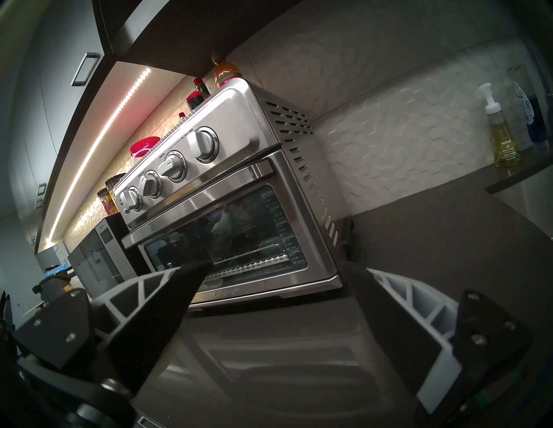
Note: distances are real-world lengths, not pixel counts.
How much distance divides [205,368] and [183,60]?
0.709 m

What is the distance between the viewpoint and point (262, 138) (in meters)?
0.263

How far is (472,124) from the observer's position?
0.431 meters

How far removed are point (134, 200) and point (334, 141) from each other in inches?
20.18

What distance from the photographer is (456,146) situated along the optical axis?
0.466 meters

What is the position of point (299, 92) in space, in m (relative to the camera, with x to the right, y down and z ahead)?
(0.071, -0.329, 0.571)

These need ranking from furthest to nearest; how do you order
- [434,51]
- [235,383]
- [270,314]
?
1. [434,51]
2. [270,314]
3. [235,383]

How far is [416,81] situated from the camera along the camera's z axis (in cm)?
45.5

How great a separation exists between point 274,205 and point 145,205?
0.263 metres

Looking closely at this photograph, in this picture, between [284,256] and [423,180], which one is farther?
[423,180]

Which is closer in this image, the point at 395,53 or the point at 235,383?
the point at 235,383

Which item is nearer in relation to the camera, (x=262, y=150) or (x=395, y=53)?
(x=262, y=150)

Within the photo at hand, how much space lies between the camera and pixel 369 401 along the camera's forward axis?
0.510ft

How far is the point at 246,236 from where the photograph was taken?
324 millimetres

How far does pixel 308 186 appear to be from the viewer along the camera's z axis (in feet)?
1.001

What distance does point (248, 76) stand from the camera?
0.607 meters

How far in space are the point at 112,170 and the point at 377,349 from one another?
51.24 inches

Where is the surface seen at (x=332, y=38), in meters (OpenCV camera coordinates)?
(0.154, -0.445, 0.490)

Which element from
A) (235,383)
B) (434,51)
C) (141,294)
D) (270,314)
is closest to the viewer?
(141,294)

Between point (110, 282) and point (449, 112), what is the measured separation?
1.033 meters

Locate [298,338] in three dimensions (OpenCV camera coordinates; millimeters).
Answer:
(35, 182, 279)

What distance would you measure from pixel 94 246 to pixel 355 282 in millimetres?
681

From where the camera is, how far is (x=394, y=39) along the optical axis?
43.8 cm
